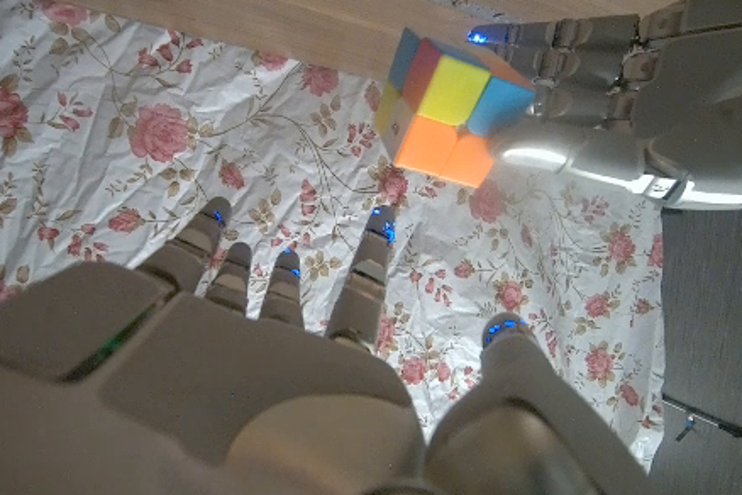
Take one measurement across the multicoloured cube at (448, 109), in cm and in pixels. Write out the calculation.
Physical size ≈ 5.8 cm
Opposite edges: (385, 90), (500, 126)
Size in pixels = √((500 − 385)² + (126 − 90)²) = 121 px
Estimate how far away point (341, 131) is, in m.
0.632
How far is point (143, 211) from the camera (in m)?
0.559
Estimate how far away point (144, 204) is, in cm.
55.9
